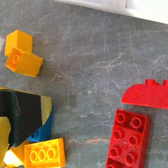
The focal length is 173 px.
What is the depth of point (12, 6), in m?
0.383
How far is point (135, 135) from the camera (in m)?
0.157
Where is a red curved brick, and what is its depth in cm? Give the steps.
Position in the image: (151, 95)
Endpoints: (150, 106), (154, 79)
Apparent span = √((154 - 150)² + (106 - 79)²) = 27 px
Real span ≈ 2.5 cm
Distance from the camera = focal length · real span / apparent span = 173 · 2.5 / 27 = 16.0 cm
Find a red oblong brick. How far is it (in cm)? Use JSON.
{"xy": [127, 139], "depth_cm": 16.1}
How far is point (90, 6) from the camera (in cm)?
21.8
